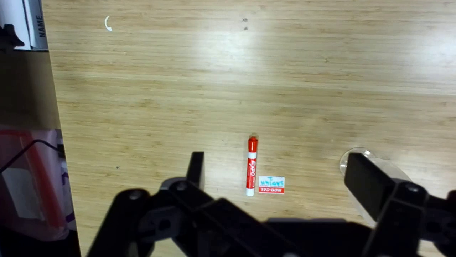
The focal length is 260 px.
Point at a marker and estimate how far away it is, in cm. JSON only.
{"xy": [251, 171], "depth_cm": 50.3}
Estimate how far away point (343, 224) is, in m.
0.096
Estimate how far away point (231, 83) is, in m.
0.479
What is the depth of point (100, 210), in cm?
61.2
